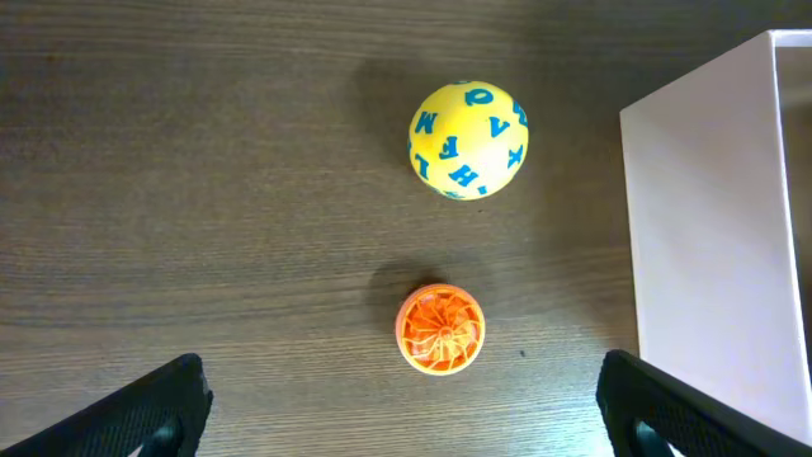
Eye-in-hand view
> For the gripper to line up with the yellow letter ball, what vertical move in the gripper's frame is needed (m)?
Up 0.025 metres
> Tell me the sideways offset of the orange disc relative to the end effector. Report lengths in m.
Right 0.020 metres
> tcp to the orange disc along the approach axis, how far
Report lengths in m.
0.117 metres
